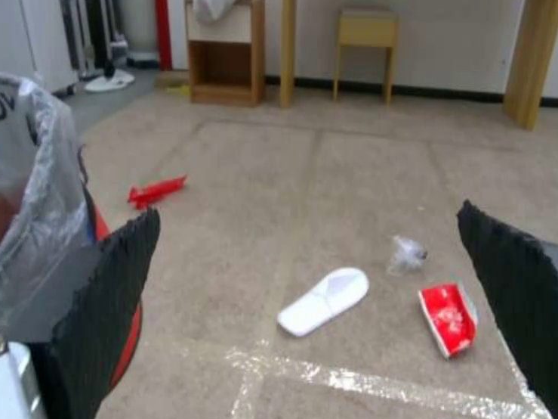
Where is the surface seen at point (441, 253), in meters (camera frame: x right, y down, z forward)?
(0.486, 0.099, 1.088)

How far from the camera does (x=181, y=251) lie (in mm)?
1080

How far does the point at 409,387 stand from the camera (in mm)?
728

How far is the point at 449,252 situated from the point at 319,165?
2.093ft

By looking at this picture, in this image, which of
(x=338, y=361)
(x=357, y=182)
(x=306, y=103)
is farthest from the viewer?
(x=306, y=103)

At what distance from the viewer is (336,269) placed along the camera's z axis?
3.365 feet

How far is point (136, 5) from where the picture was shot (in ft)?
9.38

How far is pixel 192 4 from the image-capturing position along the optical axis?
2.05 m

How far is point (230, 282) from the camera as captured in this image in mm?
975

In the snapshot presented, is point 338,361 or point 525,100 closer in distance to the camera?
point 338,361

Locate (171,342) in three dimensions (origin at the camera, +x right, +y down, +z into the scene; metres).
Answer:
(-0.237, 0.223, 0.814)

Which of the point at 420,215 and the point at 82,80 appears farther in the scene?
the point at 82,80

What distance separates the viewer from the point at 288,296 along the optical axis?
940 millimetres

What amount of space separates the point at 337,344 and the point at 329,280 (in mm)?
172

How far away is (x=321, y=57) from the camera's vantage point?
2.53 m

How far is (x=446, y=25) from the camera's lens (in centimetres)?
232.1

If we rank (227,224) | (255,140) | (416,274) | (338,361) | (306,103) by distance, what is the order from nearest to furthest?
(338,361)
(416,274)
(227,224)
(255,140)
(306,103)

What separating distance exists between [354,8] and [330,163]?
1.04m

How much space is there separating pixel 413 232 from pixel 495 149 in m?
0.88

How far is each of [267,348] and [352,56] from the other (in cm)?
199.9

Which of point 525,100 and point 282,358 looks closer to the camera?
point 282,358

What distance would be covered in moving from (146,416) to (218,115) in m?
1.55

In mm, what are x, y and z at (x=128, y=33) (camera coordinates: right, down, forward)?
(-1186, -1042, 2943)
